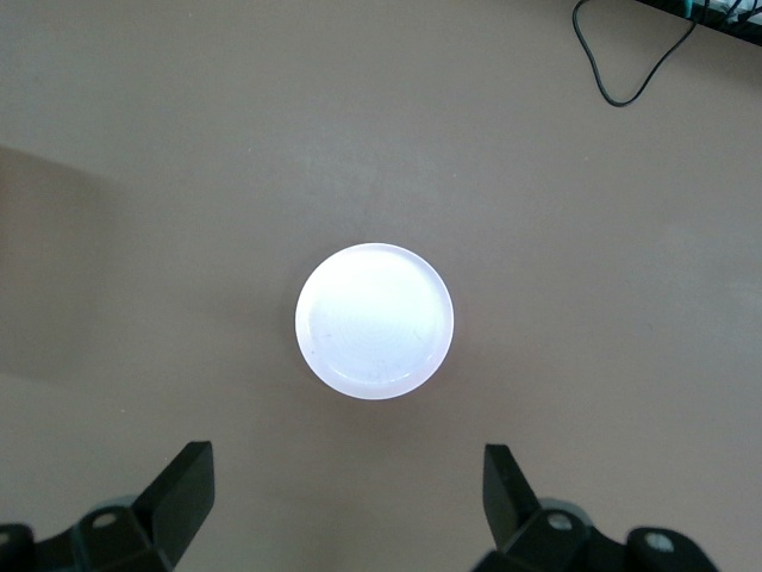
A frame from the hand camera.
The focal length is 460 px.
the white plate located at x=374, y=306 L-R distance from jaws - 0.003 meters right
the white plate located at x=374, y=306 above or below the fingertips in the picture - above
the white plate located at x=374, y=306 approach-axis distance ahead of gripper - 0.388 meters
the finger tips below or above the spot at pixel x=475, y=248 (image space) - below
